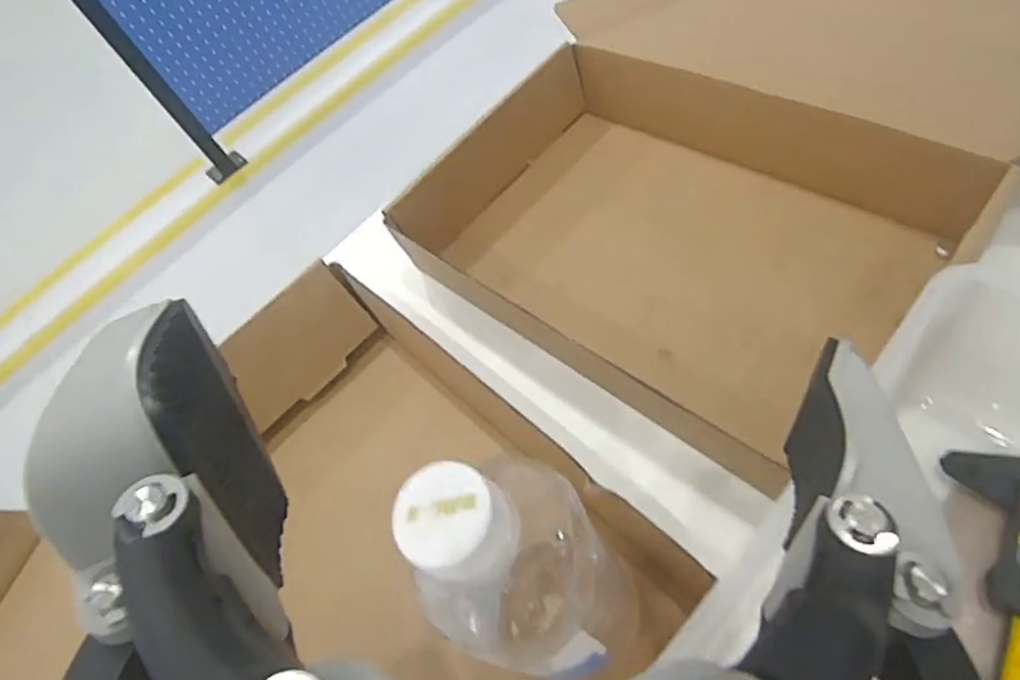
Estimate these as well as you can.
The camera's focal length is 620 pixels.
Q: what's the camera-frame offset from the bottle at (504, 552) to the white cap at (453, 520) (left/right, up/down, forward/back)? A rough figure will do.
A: 14 mm left / 9 mm up / 1 mm back
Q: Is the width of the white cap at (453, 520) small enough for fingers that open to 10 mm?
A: no
